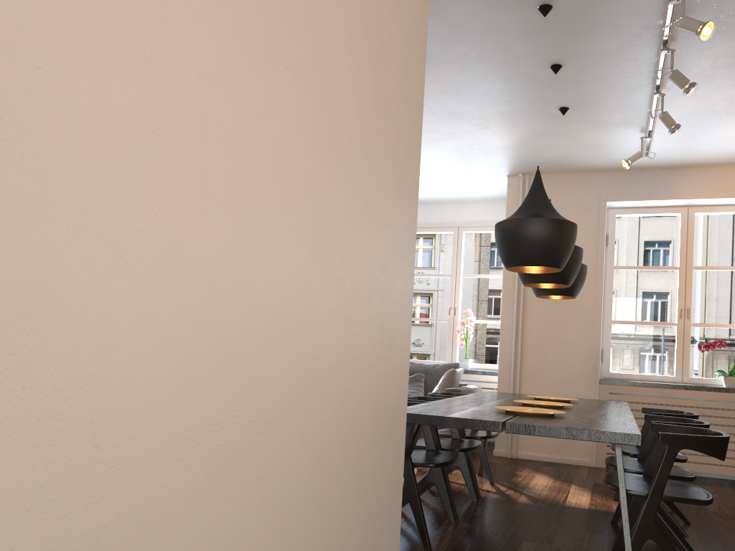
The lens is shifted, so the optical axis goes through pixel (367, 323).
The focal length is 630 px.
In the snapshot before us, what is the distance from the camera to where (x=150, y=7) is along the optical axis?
0.55m

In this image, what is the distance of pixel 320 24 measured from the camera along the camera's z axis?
87cm

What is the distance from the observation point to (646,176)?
5.90 metres

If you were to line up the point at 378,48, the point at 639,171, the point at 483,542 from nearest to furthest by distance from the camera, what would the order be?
1. the point at 378,48
2. the point at 483,542
3. the point at 639,171

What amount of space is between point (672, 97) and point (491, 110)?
123 cm

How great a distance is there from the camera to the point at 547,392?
6.09 meters

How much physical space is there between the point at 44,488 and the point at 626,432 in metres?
2.49

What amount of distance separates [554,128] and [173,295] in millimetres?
4954

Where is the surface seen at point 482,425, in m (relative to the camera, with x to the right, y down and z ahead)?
(0.50, 0.44, 2.75)

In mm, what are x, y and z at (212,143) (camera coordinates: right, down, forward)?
(-158, -183, 646)

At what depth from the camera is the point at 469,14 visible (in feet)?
11.2

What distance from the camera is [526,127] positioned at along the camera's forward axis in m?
5.02

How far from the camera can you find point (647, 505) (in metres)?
2.72

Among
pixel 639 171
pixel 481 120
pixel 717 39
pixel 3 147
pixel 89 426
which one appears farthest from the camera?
pixel 639 171

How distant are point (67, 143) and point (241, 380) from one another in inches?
12.6

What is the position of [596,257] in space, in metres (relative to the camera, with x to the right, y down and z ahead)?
(2.17, -0.63, 6.01)

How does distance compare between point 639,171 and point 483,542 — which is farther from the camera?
point 639,171

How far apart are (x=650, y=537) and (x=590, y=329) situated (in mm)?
3502

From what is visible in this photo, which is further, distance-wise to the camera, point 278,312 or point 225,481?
point 278,312

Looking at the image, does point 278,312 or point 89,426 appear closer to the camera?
point 89,426

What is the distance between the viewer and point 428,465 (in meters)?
3.15

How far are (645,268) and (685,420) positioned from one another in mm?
2796

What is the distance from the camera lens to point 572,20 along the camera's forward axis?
3418 millimetres
